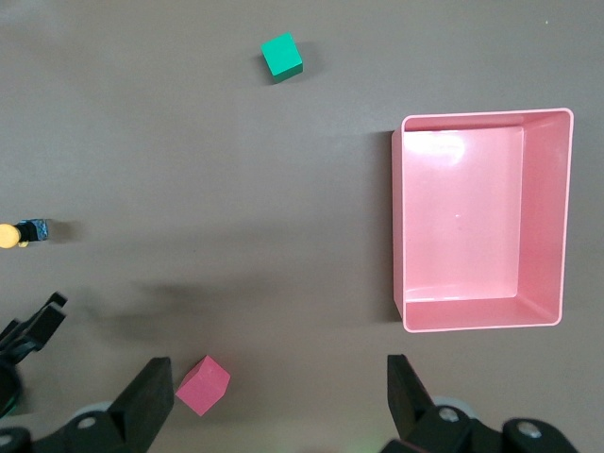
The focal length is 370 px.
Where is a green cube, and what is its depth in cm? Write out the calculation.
Position in the image: (281, 56)
Edges: (268, 63), (297, 51)
Apparent size = √((297 - 268)² + (63 - 51)²) = 31 px
Real size ≈ 4.8 cm
Depth = focal length × real size / apparent size = 370 × 4.8 / 31 = 57.3 cm
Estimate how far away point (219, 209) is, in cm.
63.0
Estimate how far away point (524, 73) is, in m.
0.59
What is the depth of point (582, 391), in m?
0.68
